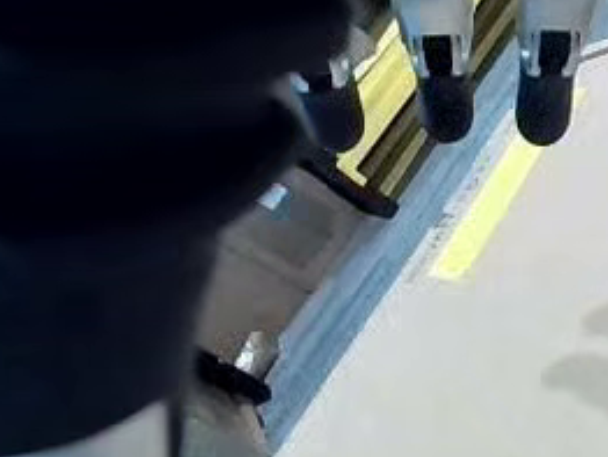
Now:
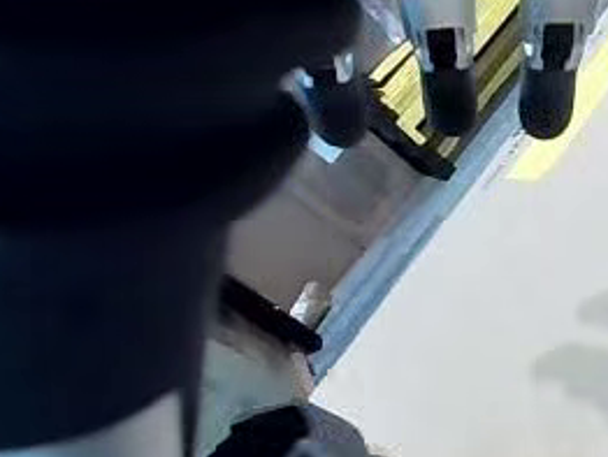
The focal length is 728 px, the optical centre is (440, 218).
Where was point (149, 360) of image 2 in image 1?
on the gripper
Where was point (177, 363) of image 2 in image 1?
on the gripper
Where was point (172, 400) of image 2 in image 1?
on the gripper
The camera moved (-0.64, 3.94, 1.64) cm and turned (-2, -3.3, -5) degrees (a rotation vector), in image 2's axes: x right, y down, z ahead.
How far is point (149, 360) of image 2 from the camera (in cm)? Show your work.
Match in image 1: it moves with the camera, so can't triangulate
Depth ~ 6.3 cm
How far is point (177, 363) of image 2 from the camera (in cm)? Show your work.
Match in image 1: it moves with the camera, so can't triangulate
Depth ~ 6.6 cm
